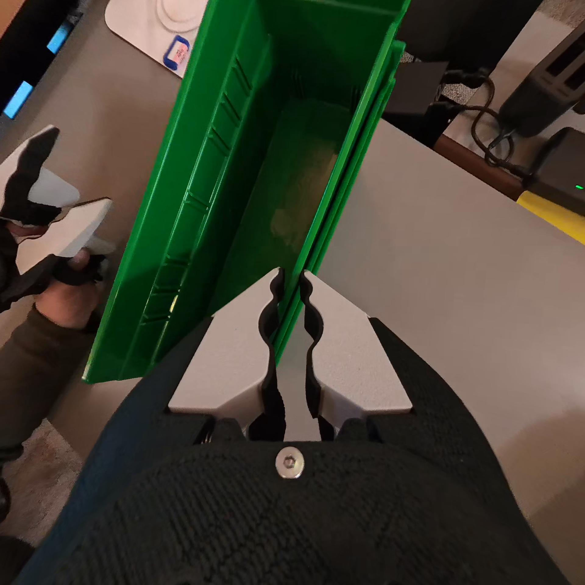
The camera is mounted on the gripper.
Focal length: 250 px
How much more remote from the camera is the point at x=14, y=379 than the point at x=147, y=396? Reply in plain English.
22.0 centimeters, approximately.
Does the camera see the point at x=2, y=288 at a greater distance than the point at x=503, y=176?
no
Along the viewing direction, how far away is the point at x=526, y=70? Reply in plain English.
Roughly 26.2 centimeters.
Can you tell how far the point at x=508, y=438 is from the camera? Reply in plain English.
It's roughly 25.1 centimeters from the lens.
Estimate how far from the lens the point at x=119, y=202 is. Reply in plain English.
Approximately 34.0 centimeters.
